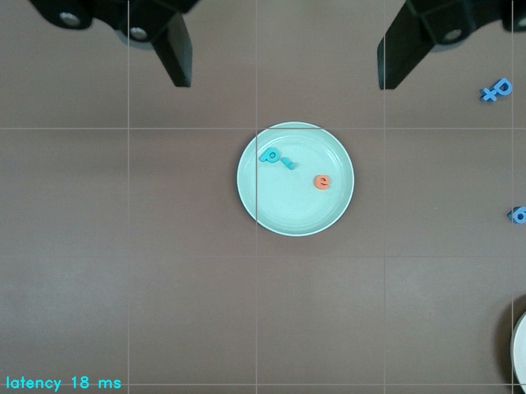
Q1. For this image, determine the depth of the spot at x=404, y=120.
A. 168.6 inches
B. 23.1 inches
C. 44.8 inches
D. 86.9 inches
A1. B

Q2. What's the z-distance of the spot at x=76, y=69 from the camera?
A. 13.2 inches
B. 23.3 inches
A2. B

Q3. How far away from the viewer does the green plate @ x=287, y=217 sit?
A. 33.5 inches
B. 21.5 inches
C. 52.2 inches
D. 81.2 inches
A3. B

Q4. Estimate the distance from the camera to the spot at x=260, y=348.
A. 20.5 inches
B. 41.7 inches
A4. A

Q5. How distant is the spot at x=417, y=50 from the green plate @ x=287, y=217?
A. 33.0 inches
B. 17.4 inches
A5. B

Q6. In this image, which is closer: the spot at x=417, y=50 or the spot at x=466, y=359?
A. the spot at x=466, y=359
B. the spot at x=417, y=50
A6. B

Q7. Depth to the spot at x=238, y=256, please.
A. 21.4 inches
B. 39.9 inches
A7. A

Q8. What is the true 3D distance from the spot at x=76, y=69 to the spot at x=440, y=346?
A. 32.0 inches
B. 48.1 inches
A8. A

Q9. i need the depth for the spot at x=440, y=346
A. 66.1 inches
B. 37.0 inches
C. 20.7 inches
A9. C

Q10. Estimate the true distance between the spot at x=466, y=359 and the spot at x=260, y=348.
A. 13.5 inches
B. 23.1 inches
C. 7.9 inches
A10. A

